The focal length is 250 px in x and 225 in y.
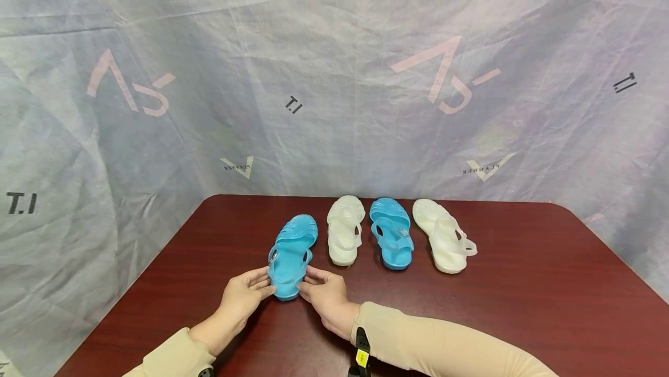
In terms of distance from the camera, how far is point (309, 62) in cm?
43.3

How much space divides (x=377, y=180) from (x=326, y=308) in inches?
14.79

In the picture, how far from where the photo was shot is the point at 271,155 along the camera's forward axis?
0.61 meters

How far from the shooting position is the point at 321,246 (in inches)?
22.61

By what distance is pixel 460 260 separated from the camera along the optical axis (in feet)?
1.61

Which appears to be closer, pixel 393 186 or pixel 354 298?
pixel 354 298

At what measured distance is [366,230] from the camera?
601mm

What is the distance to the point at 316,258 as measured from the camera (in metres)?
0.56

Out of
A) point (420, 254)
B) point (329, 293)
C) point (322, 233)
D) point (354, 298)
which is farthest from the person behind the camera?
point (322, 233)

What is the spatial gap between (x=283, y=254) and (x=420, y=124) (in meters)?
0.41

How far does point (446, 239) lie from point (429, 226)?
0.06m

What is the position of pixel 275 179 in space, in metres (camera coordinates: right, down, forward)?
(-0.161, -0.026, 0.690)

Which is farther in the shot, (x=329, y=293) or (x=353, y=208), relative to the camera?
(x=353, y=208)

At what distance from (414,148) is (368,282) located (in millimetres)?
335

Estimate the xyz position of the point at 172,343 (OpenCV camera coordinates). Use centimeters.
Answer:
(-20.6, 22.0, 31.7)

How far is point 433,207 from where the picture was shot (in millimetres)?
624

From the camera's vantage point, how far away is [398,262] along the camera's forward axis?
49.8 cm

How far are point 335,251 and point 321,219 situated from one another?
0.13 meters

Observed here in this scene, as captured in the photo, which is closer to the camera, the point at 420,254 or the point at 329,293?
the point at 329,293

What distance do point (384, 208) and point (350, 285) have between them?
0.23 metres

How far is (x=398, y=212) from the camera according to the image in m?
0.61

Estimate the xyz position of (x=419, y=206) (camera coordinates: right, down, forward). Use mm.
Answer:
(219, 52, 634)

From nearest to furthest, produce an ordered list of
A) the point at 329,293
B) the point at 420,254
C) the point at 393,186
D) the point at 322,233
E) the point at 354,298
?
the point at 329,293 → the point at 354,298 → the point at 420,254 → the point at 322,233 → the point at 393,186
